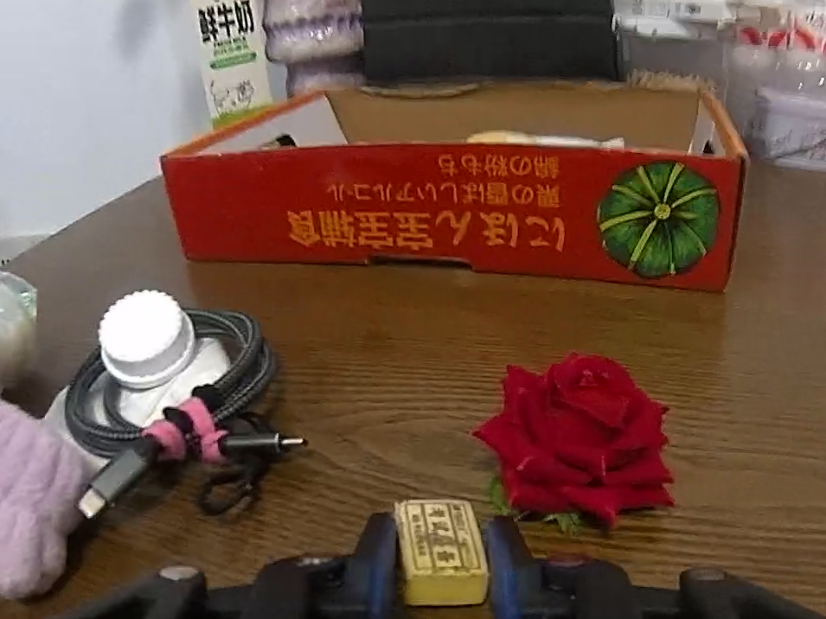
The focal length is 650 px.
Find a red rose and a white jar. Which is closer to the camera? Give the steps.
Red rose: at (579, 430), depth ≈ 17.7 cm
White jar: at (146, 340), depth ≈ 23.8 cm
Depths: 17.7 < 23.8
Closer: red rose
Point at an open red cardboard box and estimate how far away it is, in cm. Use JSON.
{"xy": [457, 214], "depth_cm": 31.8}
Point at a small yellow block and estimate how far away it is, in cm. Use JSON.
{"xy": [442, 553], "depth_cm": 15.4}
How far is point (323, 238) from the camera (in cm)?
35.1
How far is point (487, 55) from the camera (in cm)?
57.7
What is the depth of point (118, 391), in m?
0.245
